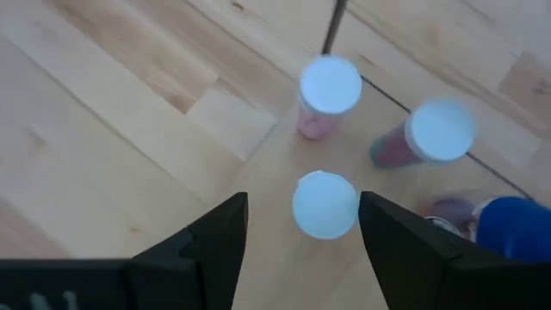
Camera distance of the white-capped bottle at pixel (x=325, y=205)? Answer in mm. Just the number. 110
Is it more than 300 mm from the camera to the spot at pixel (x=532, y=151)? no
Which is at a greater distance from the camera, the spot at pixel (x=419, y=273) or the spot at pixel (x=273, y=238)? spot at pixel (x=273, y=238)
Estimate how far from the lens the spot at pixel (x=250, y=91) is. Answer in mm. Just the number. 228
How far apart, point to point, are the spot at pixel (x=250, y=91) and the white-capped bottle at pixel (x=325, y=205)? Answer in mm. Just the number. 144
